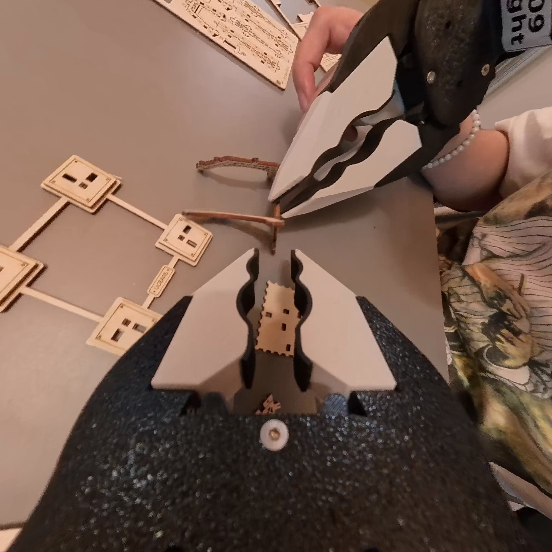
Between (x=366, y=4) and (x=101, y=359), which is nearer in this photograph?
(x=101, y=359)

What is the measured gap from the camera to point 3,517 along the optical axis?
8.7cm

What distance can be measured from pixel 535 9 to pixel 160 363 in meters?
0.229

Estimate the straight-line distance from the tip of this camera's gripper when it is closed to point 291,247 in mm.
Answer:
33

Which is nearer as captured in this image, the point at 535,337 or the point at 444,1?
the point at 444,1

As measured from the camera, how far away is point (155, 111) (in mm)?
160

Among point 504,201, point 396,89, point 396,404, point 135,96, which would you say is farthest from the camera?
point 504,201

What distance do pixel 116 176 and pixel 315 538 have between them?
0.568 ft

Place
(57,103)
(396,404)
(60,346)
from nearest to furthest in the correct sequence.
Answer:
1. (396,404)
2. (60,346)
3. (57,103)

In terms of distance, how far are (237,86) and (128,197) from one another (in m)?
0.144

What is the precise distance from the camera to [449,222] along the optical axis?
37.8cm

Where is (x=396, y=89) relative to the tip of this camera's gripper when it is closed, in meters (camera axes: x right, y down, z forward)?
(0.093, -0.128, 0.025)

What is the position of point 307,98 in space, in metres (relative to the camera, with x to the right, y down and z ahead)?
(0.021, -0.122, 0.159)

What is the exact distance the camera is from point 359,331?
0.264 ft

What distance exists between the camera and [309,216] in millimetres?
199

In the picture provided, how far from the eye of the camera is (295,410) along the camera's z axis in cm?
14.8

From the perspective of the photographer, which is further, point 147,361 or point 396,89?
point 396,89

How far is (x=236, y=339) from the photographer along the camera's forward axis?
77mm

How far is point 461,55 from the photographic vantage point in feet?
0.437

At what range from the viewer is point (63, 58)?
14.1cm

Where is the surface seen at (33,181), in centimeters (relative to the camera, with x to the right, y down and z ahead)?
(-12.4, -4.8, 11.8)

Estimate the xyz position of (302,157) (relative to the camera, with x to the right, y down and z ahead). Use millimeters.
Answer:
(15, -69, 135)

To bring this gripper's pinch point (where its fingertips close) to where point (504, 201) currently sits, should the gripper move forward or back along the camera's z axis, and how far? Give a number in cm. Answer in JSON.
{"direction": "forward", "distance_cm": 12.1}

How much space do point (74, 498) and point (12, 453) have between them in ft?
0.284

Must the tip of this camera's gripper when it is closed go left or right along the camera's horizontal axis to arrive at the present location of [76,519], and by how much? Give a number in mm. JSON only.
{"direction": "left", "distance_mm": 34}

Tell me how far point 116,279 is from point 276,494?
0.124m

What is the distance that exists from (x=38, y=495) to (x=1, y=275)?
0.091 m
